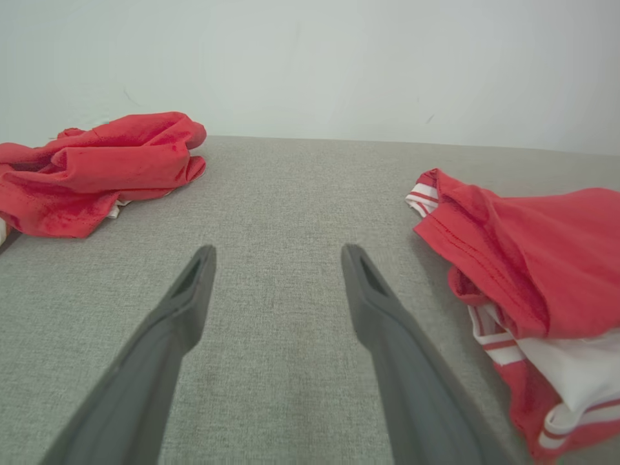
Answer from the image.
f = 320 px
Which is nearer to us in this shot, the point at (x=500, y=328) or the point at (x=447, y=133)?
The point at (x=500, y=328).

Which is nearer to us in this shot, the point at (x=202, y=438) or the point at (x=407, y=195)?
The point at (x=202, y=438).

Which is nearer to us in this shot, the point at (x=254, y=382) or the point at (x=351, y=131)?
The point at (x=254, y=382).

